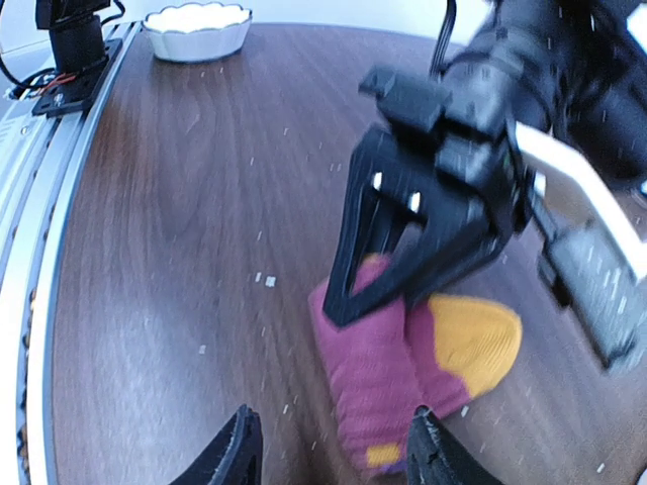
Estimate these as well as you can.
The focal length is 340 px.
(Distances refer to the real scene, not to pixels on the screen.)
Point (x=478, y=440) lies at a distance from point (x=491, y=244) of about 98 millimetres.
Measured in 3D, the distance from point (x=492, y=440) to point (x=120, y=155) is 309 millimetres.
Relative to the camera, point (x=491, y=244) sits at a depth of 137 millimetres.
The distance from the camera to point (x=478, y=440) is 140 millimetres.
